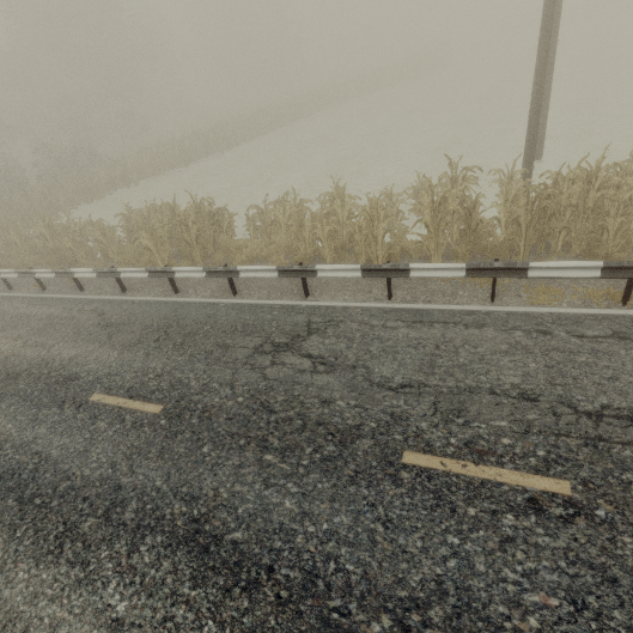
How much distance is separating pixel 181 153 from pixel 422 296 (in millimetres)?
25866

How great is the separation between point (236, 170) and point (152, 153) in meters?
6.87

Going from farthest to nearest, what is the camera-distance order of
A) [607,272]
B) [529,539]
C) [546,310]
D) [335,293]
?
[335,293], [546,310], [607,272], [529,539]

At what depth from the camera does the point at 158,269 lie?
32.7 ft

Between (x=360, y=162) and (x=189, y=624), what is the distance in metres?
21.7

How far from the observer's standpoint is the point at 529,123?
36.1ft

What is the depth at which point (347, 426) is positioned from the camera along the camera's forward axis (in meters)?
5.41

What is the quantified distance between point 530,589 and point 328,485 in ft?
7.25

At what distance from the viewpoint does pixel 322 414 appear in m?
5.68

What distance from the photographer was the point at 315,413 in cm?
572

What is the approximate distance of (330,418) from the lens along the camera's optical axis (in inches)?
220

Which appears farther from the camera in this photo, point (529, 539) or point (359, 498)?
point (359, 498)

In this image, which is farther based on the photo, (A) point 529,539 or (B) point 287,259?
(B) point 287,259

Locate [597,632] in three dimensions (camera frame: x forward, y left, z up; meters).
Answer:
(3.20, -2.34, -2.65)

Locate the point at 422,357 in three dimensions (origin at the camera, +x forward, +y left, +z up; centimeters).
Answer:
(640, -173, -69)

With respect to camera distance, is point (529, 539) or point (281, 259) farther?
point (281, 259)

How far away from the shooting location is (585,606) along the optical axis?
11.0 feet

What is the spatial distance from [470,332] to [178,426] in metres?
5.16

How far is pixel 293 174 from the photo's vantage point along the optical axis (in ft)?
74.6

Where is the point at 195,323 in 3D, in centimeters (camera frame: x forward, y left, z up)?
(871, 282, -19)

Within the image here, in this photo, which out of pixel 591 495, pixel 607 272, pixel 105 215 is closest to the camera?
pixel 591 495

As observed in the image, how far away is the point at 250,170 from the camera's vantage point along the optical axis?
85.3ft
